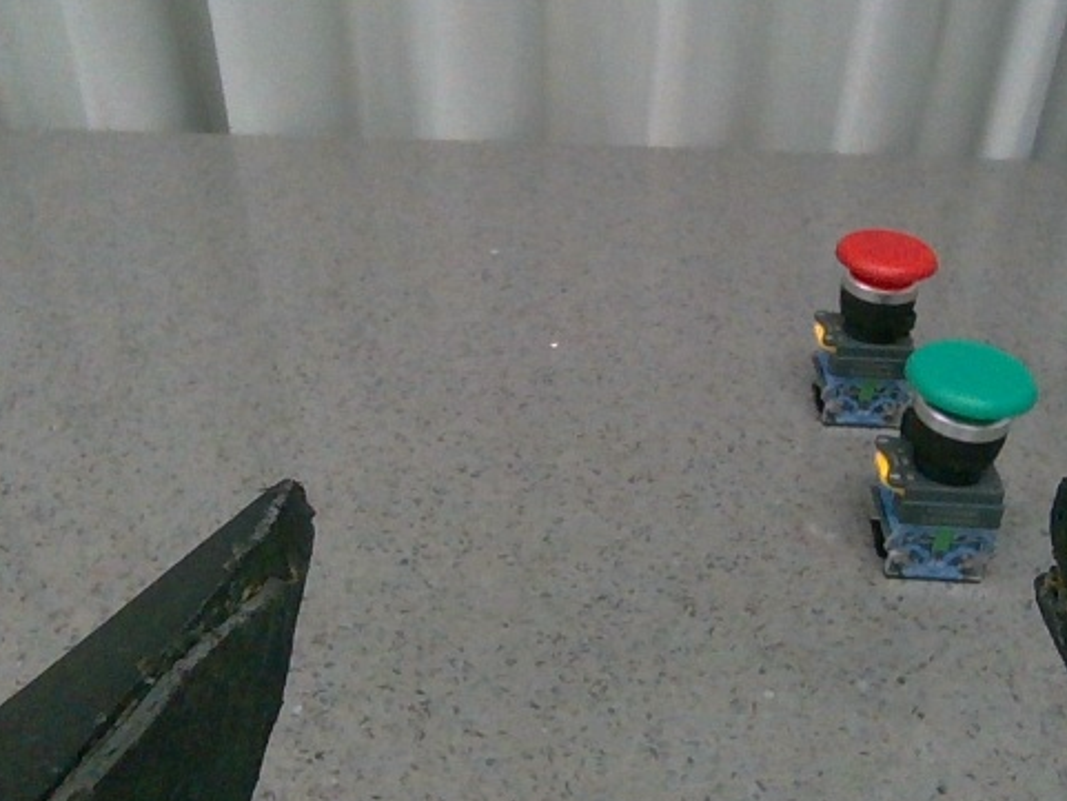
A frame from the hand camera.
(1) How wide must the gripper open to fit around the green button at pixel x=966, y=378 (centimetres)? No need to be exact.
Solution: I'd estimate 4 centimetres.
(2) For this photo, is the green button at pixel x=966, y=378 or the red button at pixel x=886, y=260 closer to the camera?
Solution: The green button is nearer.
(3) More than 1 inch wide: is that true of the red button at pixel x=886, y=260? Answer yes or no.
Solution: yes
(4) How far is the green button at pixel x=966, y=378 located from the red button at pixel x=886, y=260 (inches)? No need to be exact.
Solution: I'd say 3 inches.
